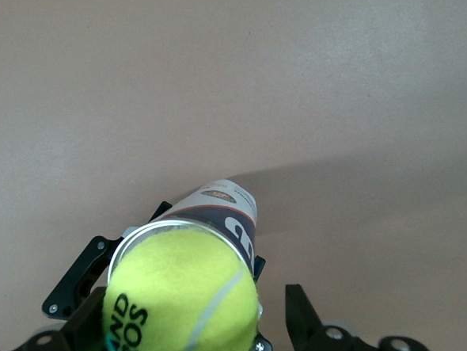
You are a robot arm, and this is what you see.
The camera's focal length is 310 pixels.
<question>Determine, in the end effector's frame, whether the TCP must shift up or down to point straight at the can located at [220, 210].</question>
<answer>Up</answer>
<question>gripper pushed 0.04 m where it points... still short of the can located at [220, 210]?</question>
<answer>No</answer>
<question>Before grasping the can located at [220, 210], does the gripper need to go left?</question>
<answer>No</answer>
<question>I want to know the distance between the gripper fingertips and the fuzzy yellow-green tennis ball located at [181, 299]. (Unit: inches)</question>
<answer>Approx. 1.9 in</answer>
